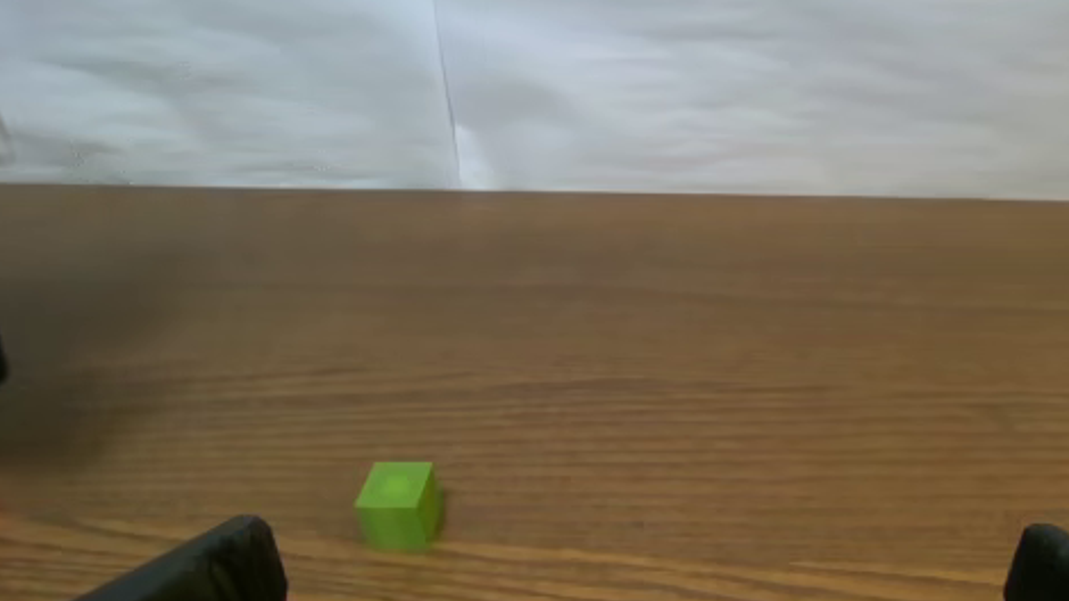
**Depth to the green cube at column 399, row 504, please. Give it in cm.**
30.5 centimetres

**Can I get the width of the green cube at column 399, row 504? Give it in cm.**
3.4 centimetres

